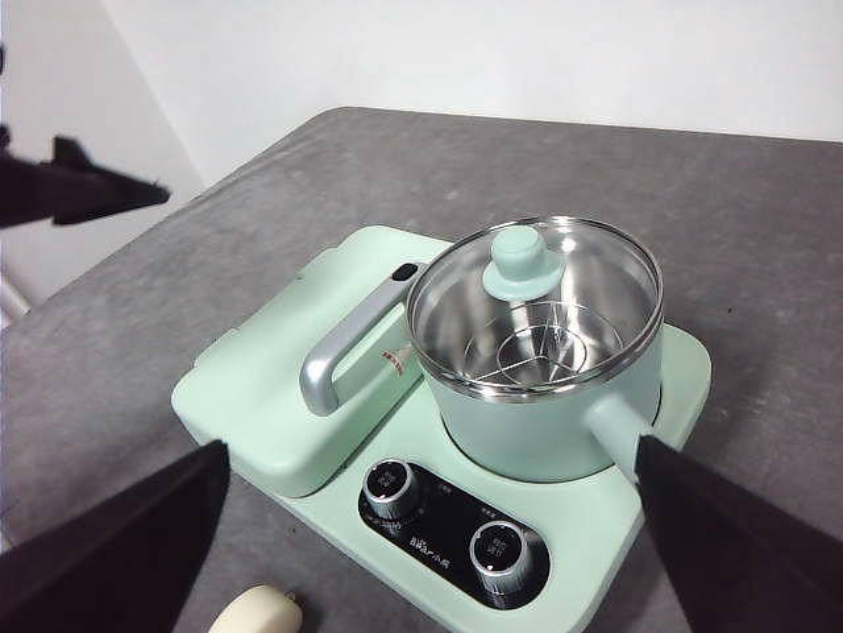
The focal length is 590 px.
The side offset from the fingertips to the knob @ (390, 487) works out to 0.03 m left.
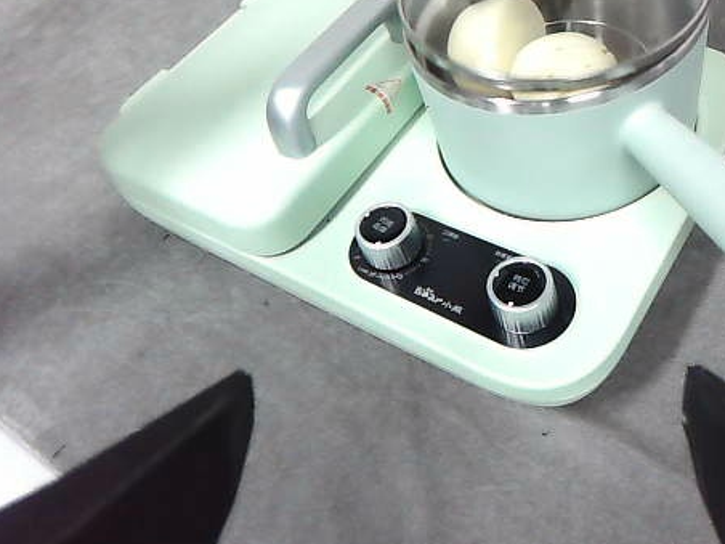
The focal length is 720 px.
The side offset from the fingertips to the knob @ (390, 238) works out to 0.04 m left.
